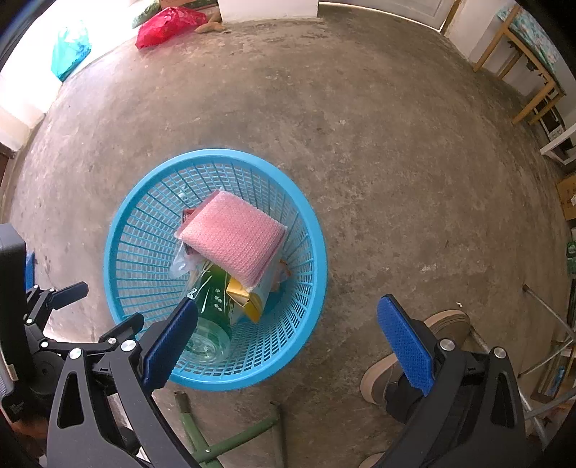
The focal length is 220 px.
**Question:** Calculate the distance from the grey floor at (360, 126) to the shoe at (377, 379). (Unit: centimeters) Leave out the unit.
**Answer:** 54.2

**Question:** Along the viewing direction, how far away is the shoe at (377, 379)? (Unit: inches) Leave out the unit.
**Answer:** 12.7

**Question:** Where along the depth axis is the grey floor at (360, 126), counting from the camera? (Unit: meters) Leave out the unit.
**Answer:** 0.455

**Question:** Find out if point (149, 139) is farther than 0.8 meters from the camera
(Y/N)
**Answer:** N

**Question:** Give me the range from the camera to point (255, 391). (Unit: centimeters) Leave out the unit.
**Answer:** 35.4

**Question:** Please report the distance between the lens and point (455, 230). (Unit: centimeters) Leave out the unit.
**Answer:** 41.5

